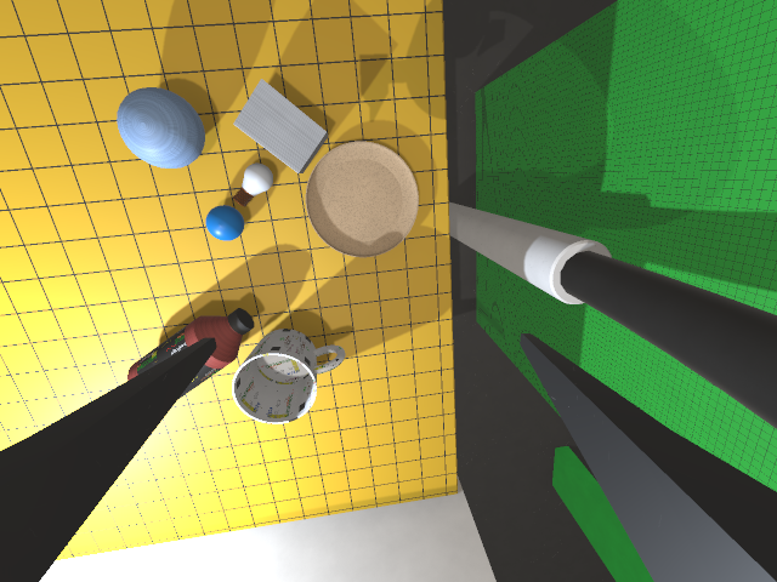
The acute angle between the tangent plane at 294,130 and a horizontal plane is 0 degrees.
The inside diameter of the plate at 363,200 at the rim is 5.2 in.
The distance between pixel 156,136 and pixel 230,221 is 3.9 in.
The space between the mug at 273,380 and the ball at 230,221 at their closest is 5.0 in.
